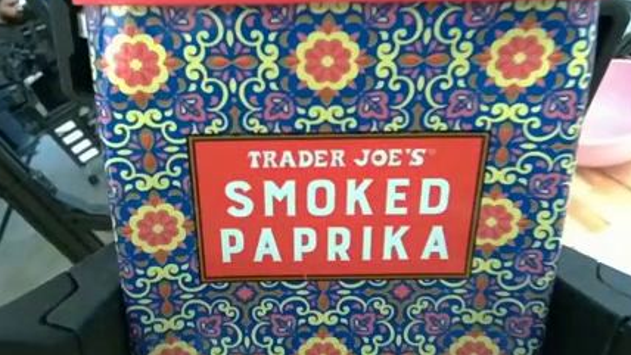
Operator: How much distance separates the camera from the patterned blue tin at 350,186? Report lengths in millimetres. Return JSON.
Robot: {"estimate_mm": 65}
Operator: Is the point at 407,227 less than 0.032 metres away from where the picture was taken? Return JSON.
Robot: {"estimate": false}
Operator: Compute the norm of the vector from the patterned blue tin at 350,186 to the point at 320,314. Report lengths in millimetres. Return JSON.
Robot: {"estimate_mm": 21}
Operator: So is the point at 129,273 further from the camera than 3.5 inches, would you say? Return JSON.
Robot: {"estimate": false}
